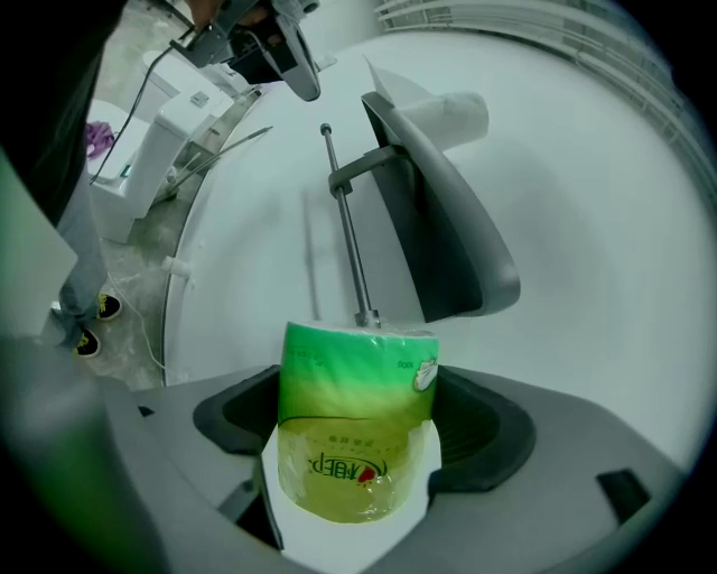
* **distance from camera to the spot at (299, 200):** 284 millimeters
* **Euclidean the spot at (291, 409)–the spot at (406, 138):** 185 millimeters
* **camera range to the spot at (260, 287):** 266 millimeters
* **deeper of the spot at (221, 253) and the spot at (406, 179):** the spot at (221, 253)
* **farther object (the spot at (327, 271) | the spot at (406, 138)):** the spot at (327, 271)
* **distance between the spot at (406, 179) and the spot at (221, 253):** 448 millimeters
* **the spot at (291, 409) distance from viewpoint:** 57 millimeters
